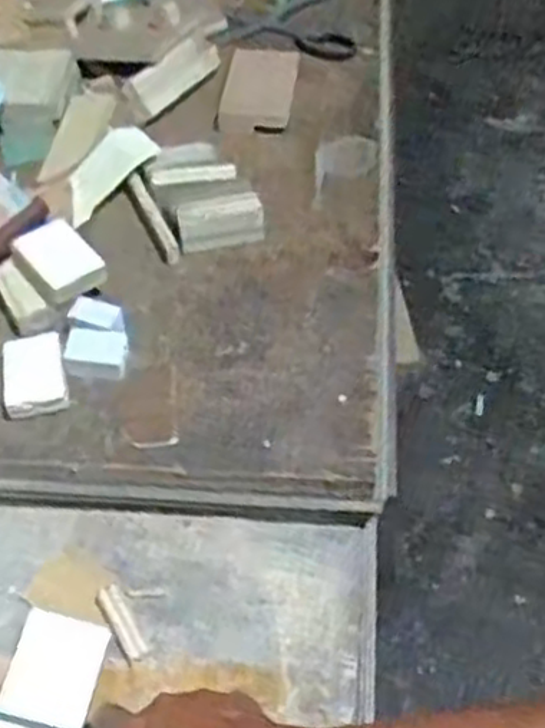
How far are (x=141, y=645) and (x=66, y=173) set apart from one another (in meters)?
0.349

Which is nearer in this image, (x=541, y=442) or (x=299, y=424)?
(x=299, y=424)

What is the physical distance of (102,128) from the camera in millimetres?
717

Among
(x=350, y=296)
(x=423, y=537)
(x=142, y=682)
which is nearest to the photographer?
(x=142, y=682)

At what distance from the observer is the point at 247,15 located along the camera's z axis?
0.844 meters

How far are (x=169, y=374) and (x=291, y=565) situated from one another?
144mm

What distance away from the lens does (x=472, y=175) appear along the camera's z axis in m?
2.098

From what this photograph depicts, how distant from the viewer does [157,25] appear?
0.752 metres

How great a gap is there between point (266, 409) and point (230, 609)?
0.410ft

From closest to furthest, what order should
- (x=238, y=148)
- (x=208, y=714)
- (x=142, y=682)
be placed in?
(x=208, y=714)
(x=142, y=682)
(x=238, y=148)

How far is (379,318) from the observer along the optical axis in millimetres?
607

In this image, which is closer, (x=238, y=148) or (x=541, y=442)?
(x=238, y=148)

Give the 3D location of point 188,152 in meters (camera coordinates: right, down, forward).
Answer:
(-0.063, -0.152, 0.681)

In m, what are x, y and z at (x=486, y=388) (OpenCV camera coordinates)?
(0.400, 0.052, 1.724)

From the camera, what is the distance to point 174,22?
74.6cm

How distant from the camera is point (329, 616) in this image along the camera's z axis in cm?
53.2

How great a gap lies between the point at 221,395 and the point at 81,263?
13.0 cm

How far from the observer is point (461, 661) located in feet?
4.646

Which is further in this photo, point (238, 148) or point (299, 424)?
point (238, 148)

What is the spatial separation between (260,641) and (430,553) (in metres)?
1.030

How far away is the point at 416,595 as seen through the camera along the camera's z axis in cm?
146.6

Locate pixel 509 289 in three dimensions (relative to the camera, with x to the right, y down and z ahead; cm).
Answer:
(47.9, -14.4, 188.4)

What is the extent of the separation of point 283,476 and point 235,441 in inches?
1.53
